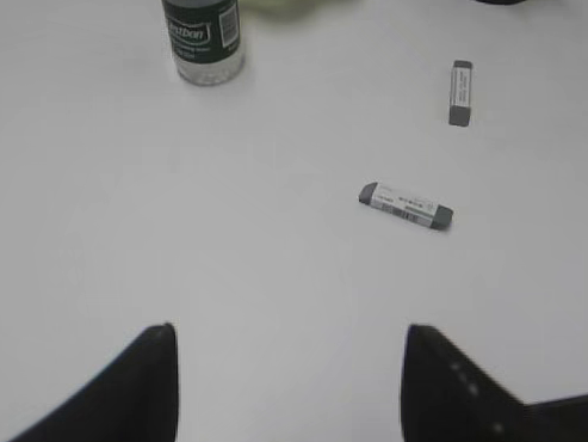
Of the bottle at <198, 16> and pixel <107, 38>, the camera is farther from pixel <107, 38>.
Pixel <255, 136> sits 458 mm from the camera.
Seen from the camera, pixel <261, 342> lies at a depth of 363 mm.
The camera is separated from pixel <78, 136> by 456 mm.
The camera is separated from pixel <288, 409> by 341 mm.
